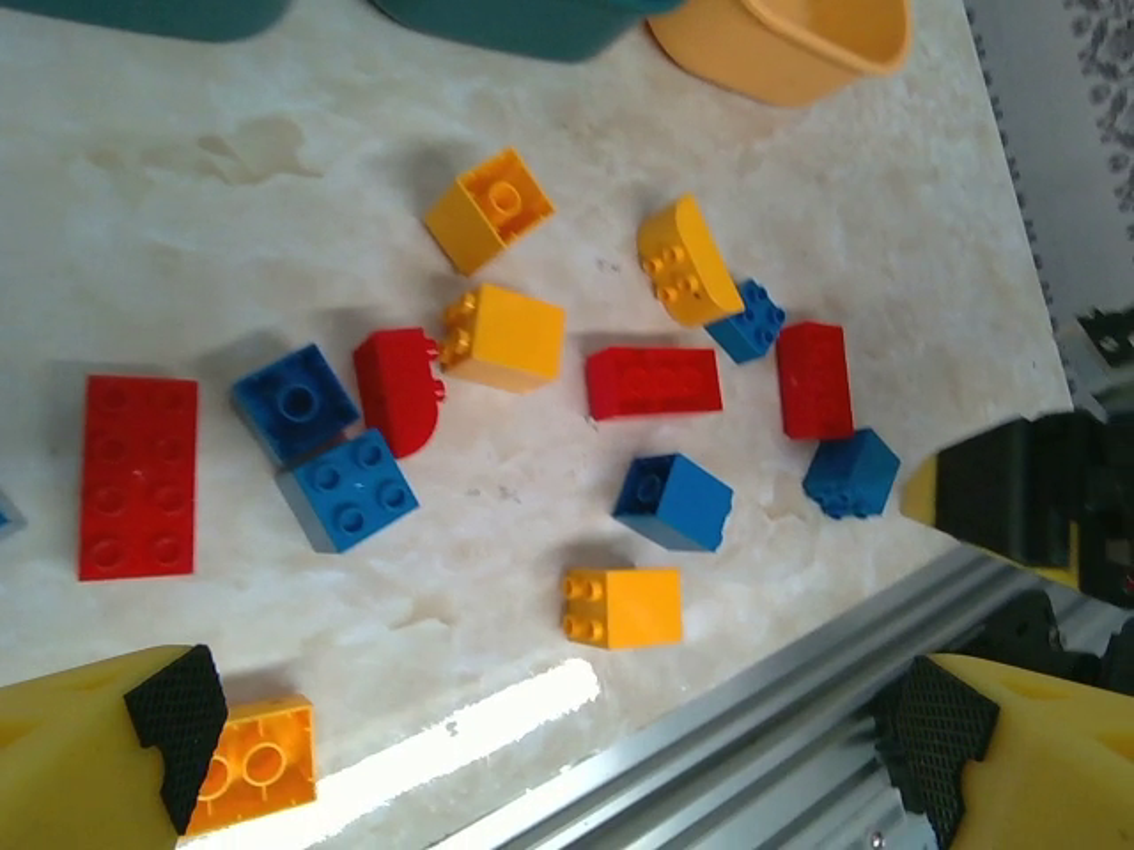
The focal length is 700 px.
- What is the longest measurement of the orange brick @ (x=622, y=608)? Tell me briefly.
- In the real world, the longest dimension of the orange brick @ (x=622, y=608) is about 5.1 cm.
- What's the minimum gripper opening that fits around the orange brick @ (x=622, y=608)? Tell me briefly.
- The orange brick @ (x=622, y=608) has a width of 3.2 cm.
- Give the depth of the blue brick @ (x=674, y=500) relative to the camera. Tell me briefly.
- In camera coordinates, the blue brick @ (x=674, y=500) has a depth of 30.5 cm.
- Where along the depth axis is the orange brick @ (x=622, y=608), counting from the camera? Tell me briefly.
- From the viewpoint of this photo, the orange brick @ (x=622, y=608) is 28.5 cm away.
